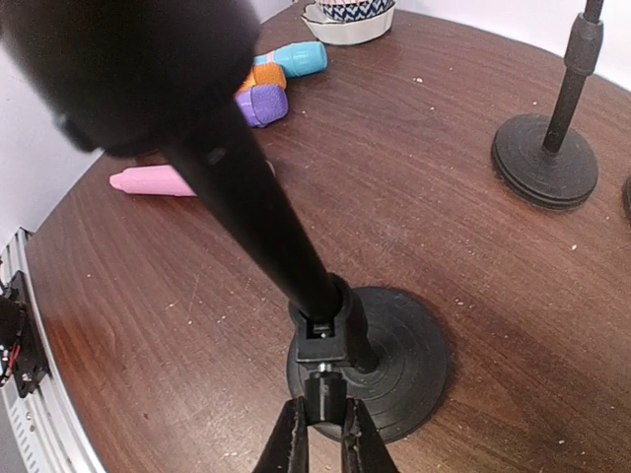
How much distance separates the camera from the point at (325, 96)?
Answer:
Approximately 373 mm.
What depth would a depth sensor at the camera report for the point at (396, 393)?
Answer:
Close to 190 mm.
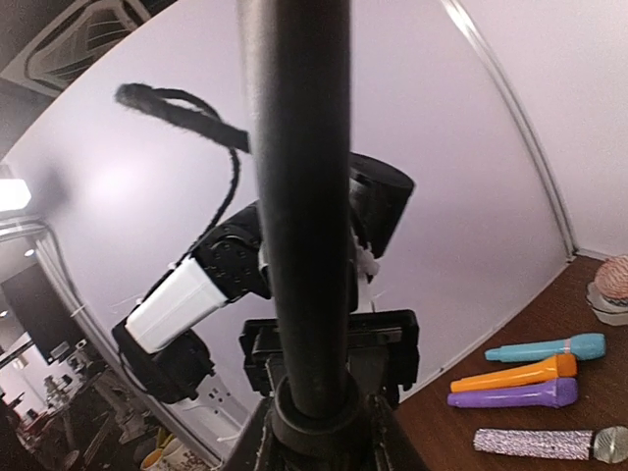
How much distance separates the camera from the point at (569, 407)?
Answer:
Approximately 358 mm.
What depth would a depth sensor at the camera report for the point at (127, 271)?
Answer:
Close to 578 mm.
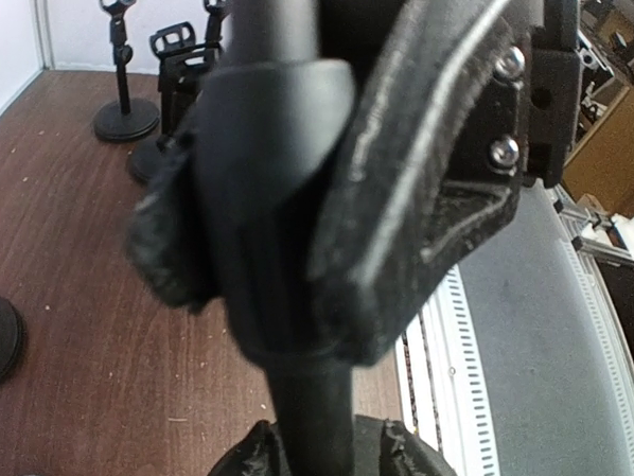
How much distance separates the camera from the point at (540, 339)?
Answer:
Approximately 476 mm.
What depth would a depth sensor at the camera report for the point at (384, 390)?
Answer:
Close to 374 mm.
